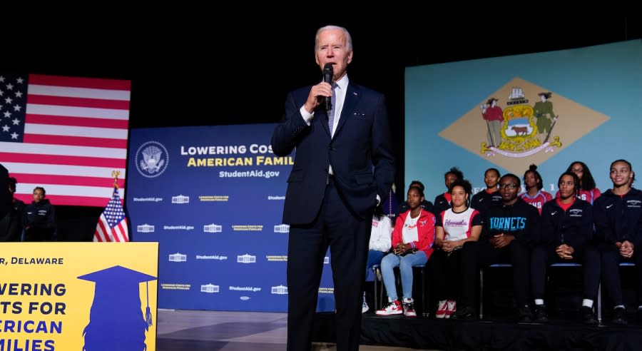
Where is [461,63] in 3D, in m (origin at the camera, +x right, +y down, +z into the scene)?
(1.51, -1.21, 6.43)

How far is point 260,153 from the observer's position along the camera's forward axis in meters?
6.86

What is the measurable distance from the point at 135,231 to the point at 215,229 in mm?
993

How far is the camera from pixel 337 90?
78.4 inches

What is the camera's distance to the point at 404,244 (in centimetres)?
476

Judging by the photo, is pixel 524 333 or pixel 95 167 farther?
pixel 95 167

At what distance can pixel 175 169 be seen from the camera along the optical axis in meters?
7.11

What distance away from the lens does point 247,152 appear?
22.7 ft

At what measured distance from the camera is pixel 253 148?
6.88 metres

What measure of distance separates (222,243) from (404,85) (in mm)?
2712

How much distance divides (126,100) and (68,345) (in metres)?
5.44

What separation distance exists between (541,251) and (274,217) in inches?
129

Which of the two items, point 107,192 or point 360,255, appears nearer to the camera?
point 360,255

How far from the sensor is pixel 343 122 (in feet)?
6.31

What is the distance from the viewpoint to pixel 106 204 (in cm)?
707

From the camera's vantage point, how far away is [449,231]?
4.67m

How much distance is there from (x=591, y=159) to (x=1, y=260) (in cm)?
513

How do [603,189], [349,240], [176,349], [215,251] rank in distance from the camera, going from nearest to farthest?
[349,240] → [176,349] → [603,189] → [215,251]

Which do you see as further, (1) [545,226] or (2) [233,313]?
(2) [233,313]

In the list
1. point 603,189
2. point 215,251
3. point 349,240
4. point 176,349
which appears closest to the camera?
point 349,240

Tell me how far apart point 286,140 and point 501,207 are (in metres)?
3.22

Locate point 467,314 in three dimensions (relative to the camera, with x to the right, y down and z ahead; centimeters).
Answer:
(101, 96, 411)

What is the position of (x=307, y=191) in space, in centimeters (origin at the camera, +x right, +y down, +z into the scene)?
(-4, 5, 187)
